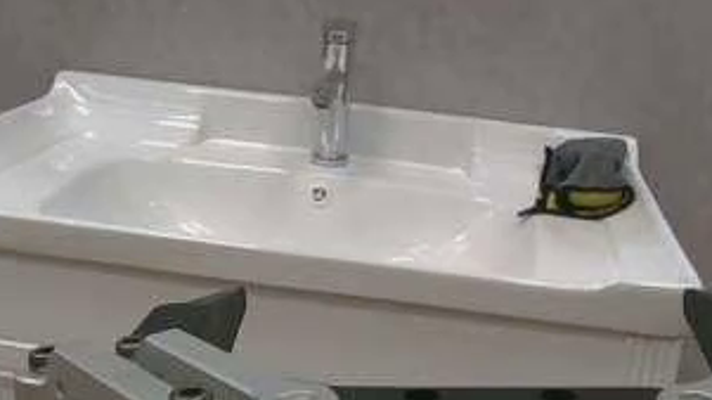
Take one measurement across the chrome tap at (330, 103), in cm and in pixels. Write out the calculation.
Actual span ≈ 18.9 cm
Opposite edges: (327, 167), (335, 22)
Span in the image = √((335 − 327)² + (167 − 22)²) = 145 px
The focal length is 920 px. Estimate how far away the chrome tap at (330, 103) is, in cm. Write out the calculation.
Depth = focal length × actual span ÷ span in the image = 920 × 18.9 ÷ 145 = 119.9 cm
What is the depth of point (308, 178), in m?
1.146
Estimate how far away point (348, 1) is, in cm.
122.3
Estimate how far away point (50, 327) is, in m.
0.851
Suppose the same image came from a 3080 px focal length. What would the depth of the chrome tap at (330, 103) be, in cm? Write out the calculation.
Depth = focal length × actual span ÷ span in the image = 3080 × 18.9 ÷ 145 = 401.5 cm
